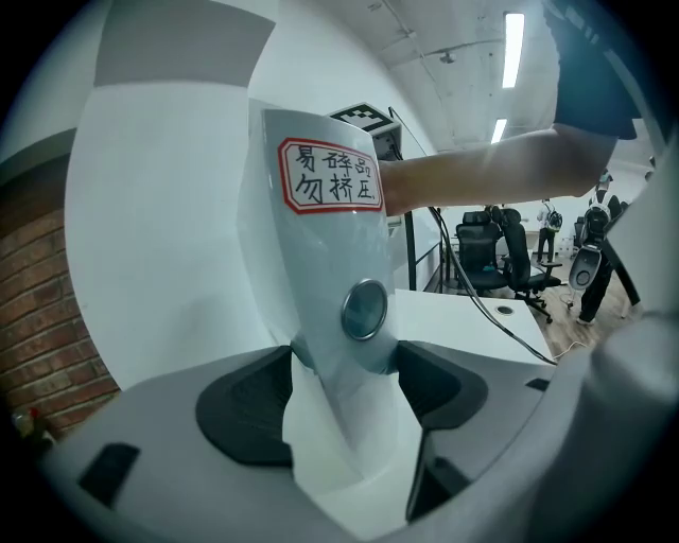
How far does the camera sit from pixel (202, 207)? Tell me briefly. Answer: Looks like 0.24 m.
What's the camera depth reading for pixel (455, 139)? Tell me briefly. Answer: Somewhere near 2.65 m.
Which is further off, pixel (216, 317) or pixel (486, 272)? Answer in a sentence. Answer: That would be pixel (486, 272).
